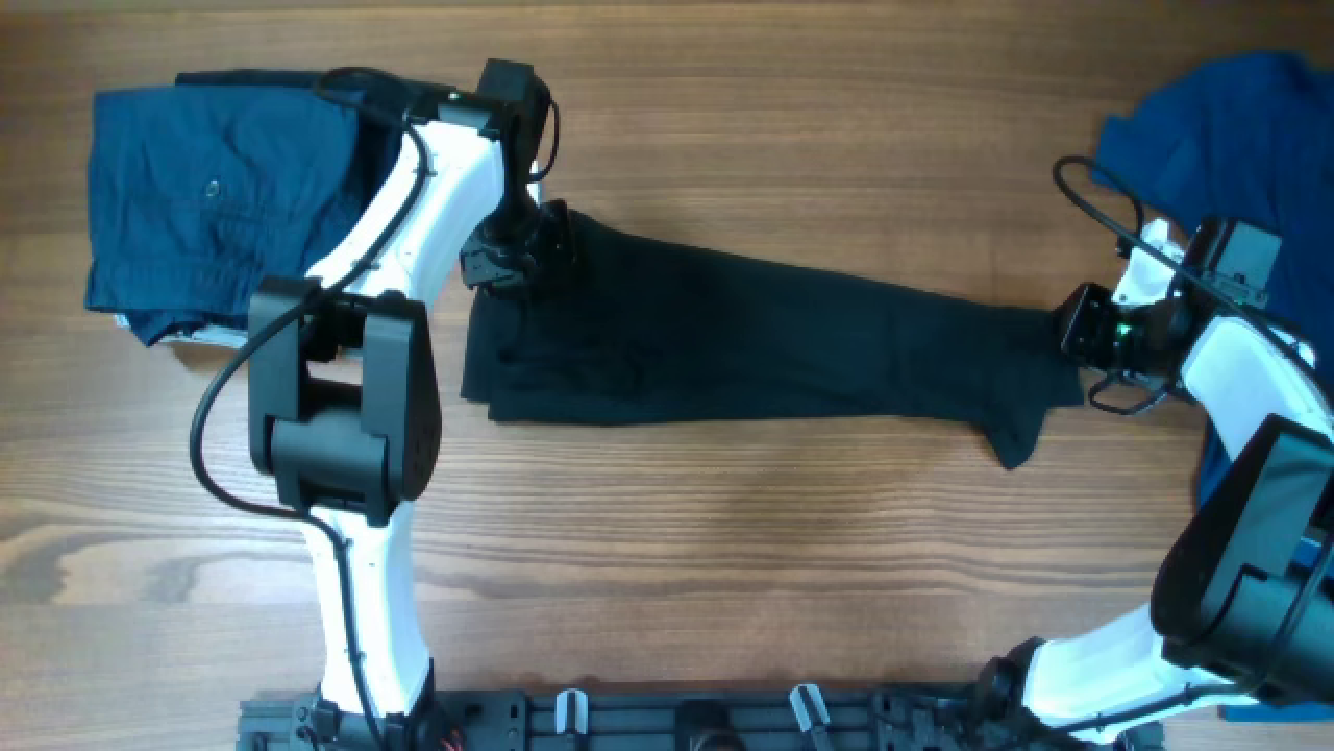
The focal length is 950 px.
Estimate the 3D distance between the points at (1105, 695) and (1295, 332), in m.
0.28
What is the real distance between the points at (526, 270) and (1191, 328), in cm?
51.5
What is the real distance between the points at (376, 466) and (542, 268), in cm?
32.8
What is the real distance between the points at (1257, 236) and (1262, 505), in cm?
32.5
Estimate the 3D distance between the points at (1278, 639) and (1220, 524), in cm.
5.8
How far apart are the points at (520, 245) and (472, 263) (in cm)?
6.3
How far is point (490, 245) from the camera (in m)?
0.78
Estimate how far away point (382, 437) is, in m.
0.52
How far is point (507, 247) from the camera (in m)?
0.79
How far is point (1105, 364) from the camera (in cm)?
81.8
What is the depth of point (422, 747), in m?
0.70
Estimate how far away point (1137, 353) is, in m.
0.76
